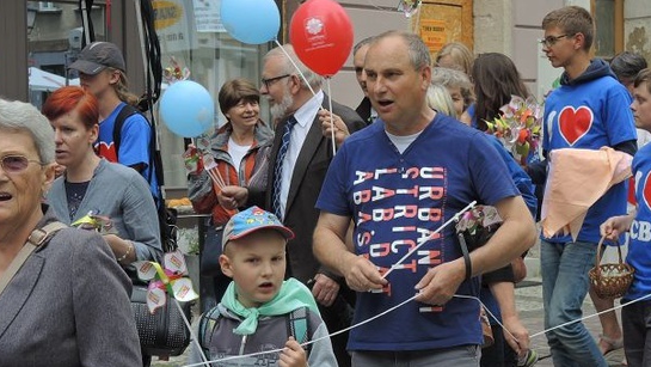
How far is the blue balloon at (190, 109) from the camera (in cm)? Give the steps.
Edge pixels: (186, 79), (186, 138)
Real size ~ 27.5 cm
Size in the image = 138 - 79 = 59 px
Focal length ~ 1420 px
Distance from the camera = focal length * real size / size in the image = 1420 * 27.5 / 59 = 661.9 cm
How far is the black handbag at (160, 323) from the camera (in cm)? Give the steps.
Edge pixels: (167, 291), (167, 357)
Real size ~ 29.2 cm
Size in the image = 357 - 291 = 66 px
Distance from the camera = focal length * real size / size in the image = 1420 * 29.2 / 66 = 628.2 cm
